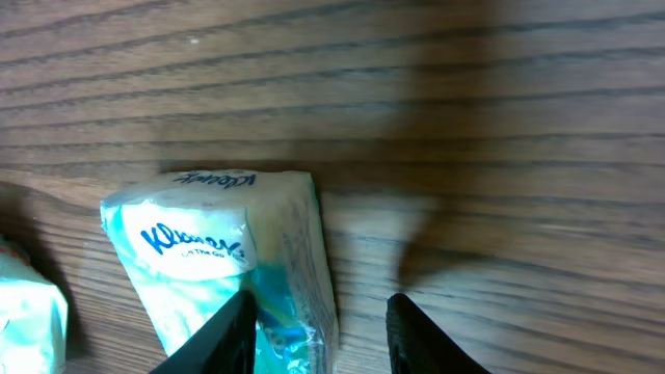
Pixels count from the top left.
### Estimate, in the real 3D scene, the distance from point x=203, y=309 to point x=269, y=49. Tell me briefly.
Roughly 7.1 cm.

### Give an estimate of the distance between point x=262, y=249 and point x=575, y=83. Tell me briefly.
My estimate is 7.6 cm.

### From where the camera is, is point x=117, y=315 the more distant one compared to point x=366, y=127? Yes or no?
Yes

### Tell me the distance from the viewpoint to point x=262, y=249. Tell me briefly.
Looks like 7.9 cm.

